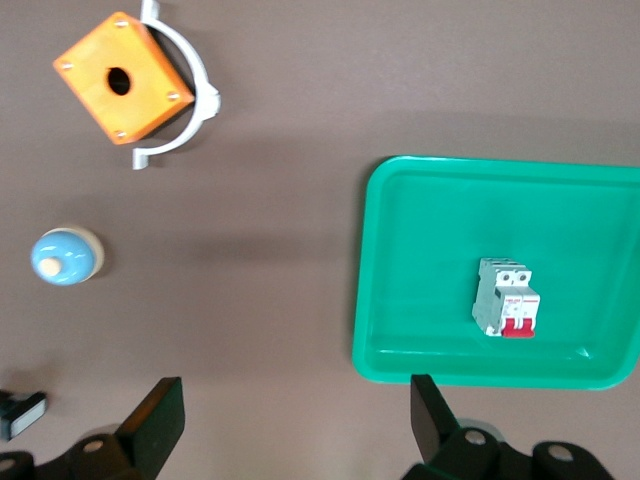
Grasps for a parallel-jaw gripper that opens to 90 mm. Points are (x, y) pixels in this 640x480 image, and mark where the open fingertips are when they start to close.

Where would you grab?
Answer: [[46, 220], [97, 283]]

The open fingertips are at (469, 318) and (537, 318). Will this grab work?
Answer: Yes

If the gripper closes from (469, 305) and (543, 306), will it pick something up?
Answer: Yes

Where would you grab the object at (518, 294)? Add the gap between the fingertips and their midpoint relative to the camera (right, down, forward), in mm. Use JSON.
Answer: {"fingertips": [[466, 310], [549, 288]], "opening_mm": 88, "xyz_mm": [196, 61, 406]}

